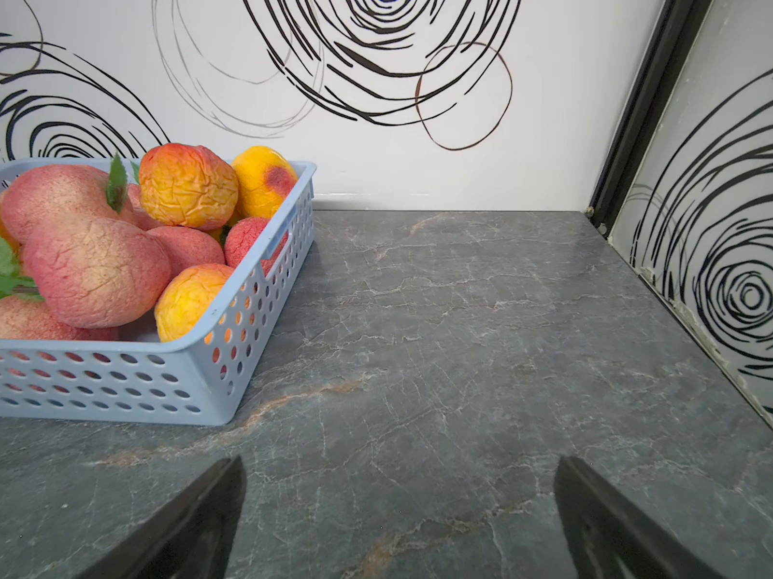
(1) displacement to the wrinkled pink peach at (98, 266), fingertip origin, gripper axes
(in cm)
Solution: 17.4cm to the left / 1.5cm up / 10.7cm forward
(2) Give me the range from the camera to the basket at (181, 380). (in cm)
Solution: approx. 18.0cm
(3) What advance is still needed to bring the fingertips level with the orange-yellow peach at (188, 182) in cm?
Solution: approx. 19.3cm
(4) what's the side-to-side gap from the fingers to the basket
(in cm)
Solution: 12.2cm to the left
(5) To center the orange-yellow peach at (188, 182) on the gripper's axis, what sideways and vertical motion is required in cm?
Solution: 16.4cm to the left / 4.5cm up
